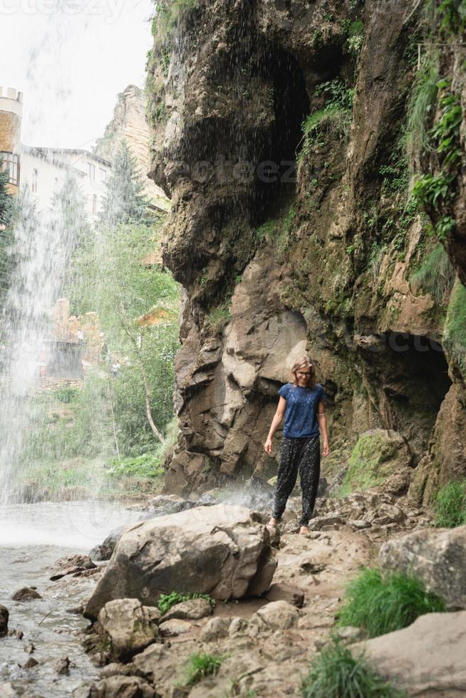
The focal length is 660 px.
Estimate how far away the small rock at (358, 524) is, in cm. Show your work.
Edges: (349, 525), (371, 524)
Actual size ≈ 26.5 cm
Apparent size = √((371 − 349)² + (525 − 524)²) = 22 px
Distance = focal length × actual size ÷ apparent size = 660 × 26.5 ÷ 22 = 795.0 cm
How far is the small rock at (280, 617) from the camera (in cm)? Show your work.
Edges: (256, 615), (299, 615)
Actual size ≈ 32.9 cm
Apparent size = 299 − 256 = 43 px
Distance = focal length × actual size ÷ apparent size = 660 × 32.9 ÷ 43 = 505.0 cm
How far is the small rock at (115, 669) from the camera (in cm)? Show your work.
Edges: (99, 671), (131, 668)
Actual size ≈ 23.7 cm
Apparent size = √((131 − 99)² + (671 − 668)²) = 32 px
Distance = focal length × actual size ÷ apparent size = 660 × 23.7 ÷ 32 = 488.8 cm
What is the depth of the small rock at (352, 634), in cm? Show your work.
Edges: (339, 638), (363, 630)
Actual size ≈ 15.8 cm
Apparent size = √((363 − 339)² + (638 − 630)²) = 25 px
Distance = focal length × actual size ÷ apparent size = 660 × 15.8 ÷ 25 = 417.1 cm
